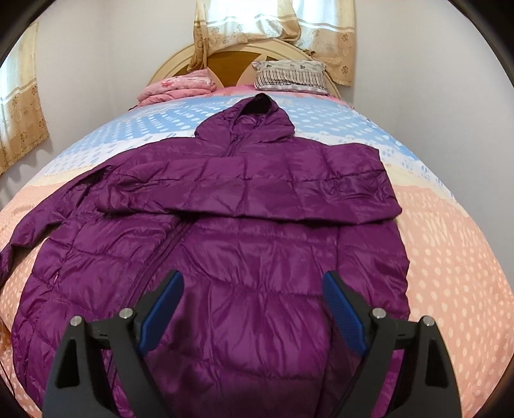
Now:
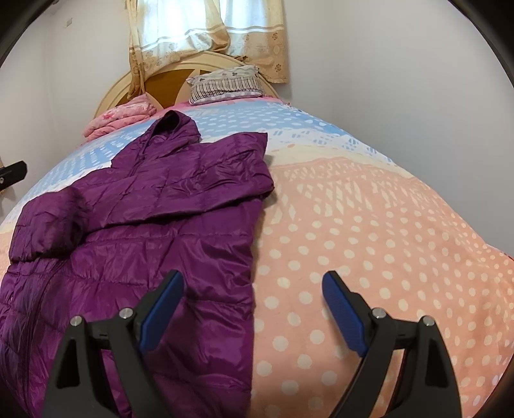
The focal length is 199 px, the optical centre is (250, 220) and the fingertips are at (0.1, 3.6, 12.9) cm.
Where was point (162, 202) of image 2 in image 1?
[303, 201]
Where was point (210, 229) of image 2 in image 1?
[372, 245]
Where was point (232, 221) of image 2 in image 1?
[387, 240]
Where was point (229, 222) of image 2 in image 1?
[385, 240]
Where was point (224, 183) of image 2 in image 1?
[363, 197]
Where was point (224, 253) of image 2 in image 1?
[393, 271]
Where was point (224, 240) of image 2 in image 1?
[391, 259]
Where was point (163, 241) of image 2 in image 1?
[329, 250]
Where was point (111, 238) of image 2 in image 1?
[252, 232]
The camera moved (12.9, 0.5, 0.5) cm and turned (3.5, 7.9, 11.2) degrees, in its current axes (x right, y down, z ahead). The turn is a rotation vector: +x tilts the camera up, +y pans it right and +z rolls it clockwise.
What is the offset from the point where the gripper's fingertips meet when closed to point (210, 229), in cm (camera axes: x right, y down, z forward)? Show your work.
In image 1: (372, 245)
Lens distortion: too large to triangulate
Depth ≈ 17.0 cm
Right of the camera = (x - centre x) · depth / focal length = (210 - 250) · 17.0 / 199 = -3.4 cm
Down from the camera = (y - centre y) · depth / focal length = (229 - 220) · 17.0 / 199 = 0.8 cm
Offset = (right, down, depth) - fingertips = (-3.4, 0.8, 17.0) - (0.1, 3.6, 12.9) = (-3.5, -2.8, 4.1) cm
Between the fingers? no
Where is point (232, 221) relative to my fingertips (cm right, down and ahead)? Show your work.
In image 1: (387, 240)
Lens distortion: too large to triangulate
Depth ≈ 17.4 cm
Right of the camera = (x - centre x) · depth / focal length = (232 - 250) · 17.4 / 199 = -1.6 cm
Down from the camera = (y - centre y) · depth / focal length = (221 - 220) · 17.4 / 199 = 0.1 cm
Offset = (right, down, depth) - fingertips = (-1.6, 0.1, 17.4) - (0.1, 3.6, 12.9) = (-1.7, -3.5, 4.5) cm
Between the fingers? no
